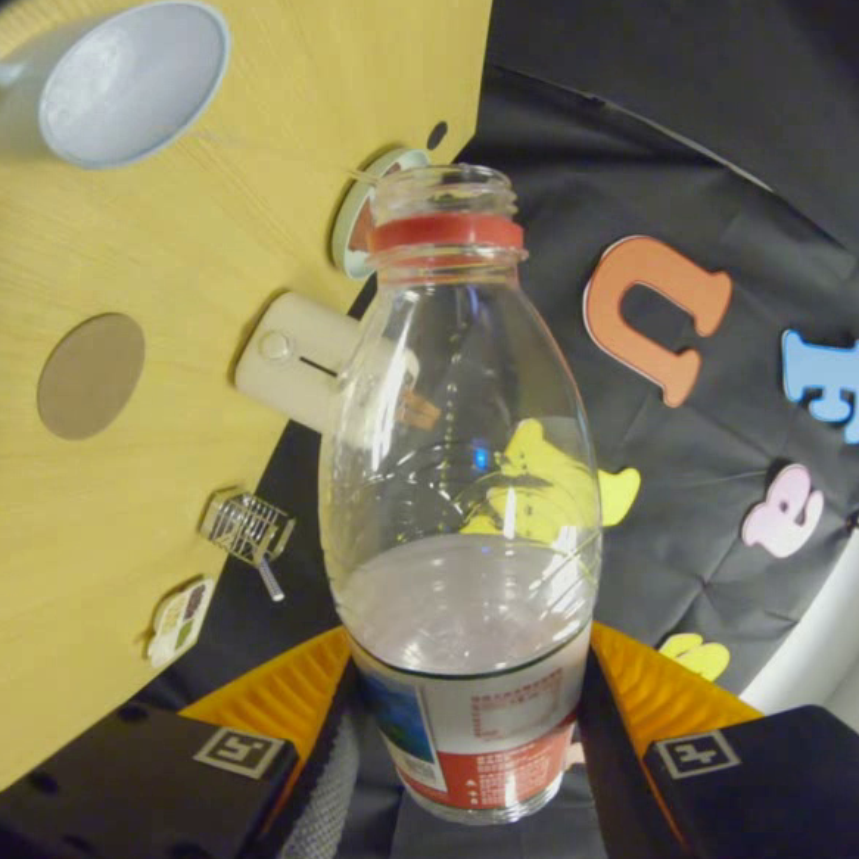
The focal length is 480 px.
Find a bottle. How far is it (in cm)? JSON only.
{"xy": [461, 479], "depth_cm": 8.9}
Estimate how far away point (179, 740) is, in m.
0.057
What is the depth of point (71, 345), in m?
0.218
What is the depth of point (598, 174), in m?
0.817
